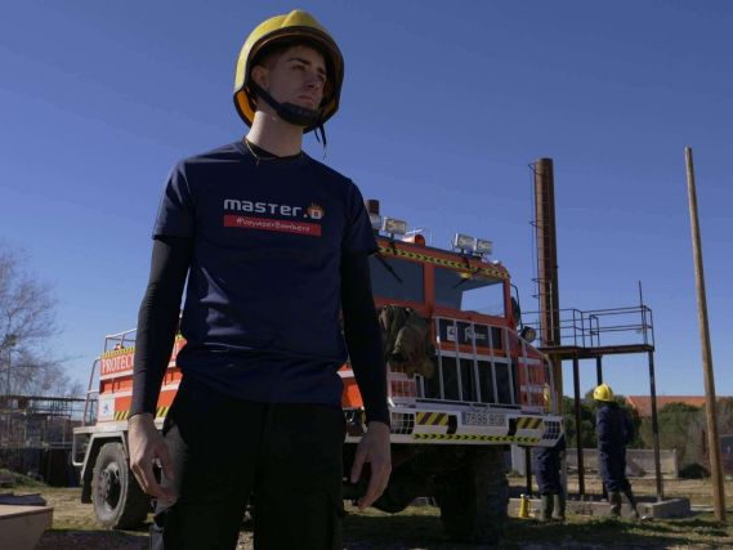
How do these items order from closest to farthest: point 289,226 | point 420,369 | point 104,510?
point 289,226 < point 420,369 < point 104,510

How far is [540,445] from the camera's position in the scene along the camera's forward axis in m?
9.46

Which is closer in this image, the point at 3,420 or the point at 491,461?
the point at 491,461

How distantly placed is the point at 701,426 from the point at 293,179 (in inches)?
1190

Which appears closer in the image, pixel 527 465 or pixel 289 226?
pixel 289 226

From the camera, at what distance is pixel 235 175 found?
2.32m

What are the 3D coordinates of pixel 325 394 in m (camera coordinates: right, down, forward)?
(-0.11, 0.31, 2.18)

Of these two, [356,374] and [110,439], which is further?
[110,439]

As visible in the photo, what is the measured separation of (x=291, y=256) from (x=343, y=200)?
0.31 meters

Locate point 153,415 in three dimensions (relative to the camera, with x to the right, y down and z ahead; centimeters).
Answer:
(-55, 36, 215)

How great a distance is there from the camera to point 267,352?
213cm

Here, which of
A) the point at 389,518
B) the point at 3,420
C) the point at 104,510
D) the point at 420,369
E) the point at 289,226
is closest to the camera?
the point at 289,226

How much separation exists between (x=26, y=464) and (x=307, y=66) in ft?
71.9

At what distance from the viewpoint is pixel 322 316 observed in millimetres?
2248

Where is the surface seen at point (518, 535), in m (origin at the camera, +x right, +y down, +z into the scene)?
(1.84, 3.16, 10.12)

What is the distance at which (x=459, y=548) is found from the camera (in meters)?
8.87

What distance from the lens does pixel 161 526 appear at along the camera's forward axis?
206 cm

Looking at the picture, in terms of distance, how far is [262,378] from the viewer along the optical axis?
6.91ft

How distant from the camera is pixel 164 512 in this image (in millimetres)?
2062

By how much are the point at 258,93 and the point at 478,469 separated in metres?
7.40

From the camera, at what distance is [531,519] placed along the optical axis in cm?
1244

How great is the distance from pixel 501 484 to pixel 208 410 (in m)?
7.62

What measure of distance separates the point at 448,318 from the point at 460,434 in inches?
59.1
